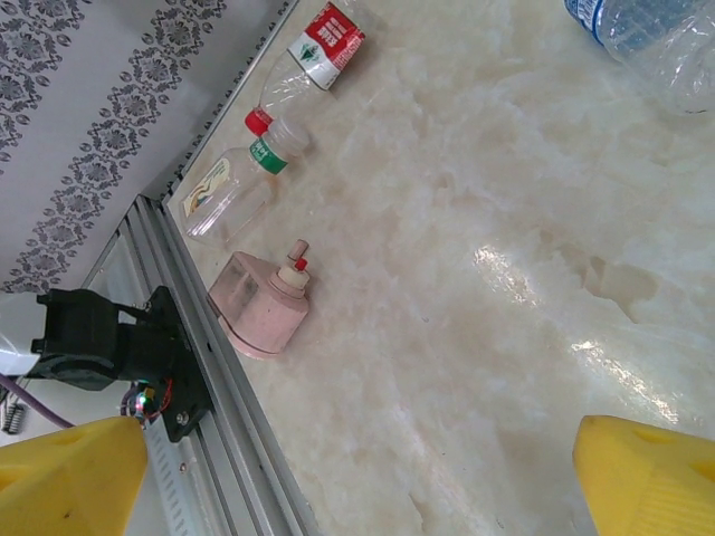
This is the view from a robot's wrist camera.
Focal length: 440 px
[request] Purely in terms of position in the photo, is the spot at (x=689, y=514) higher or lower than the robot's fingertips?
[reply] Lower.
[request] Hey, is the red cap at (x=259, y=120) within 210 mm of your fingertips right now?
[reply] No.
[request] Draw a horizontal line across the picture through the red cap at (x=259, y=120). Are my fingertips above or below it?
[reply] Below.
